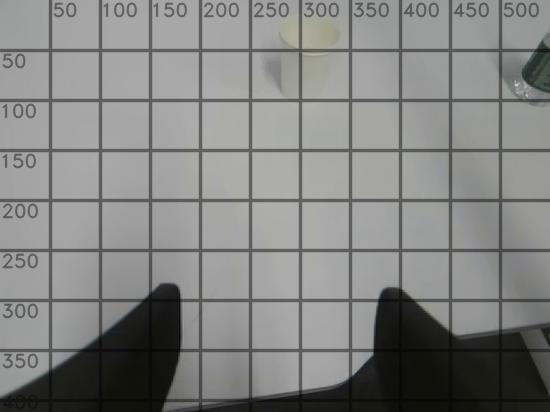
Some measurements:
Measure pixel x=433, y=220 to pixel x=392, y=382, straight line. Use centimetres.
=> ~36.1 cm
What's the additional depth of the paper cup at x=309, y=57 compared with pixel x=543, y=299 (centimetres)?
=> ~7.3 cm
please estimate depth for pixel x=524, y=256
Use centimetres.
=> ~42.3 cm
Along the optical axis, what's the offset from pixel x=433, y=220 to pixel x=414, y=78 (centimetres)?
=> ~13.2 cm
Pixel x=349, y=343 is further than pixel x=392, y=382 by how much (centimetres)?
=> ~25.6 cm
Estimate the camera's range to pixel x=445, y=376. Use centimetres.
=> ~7.9 cm
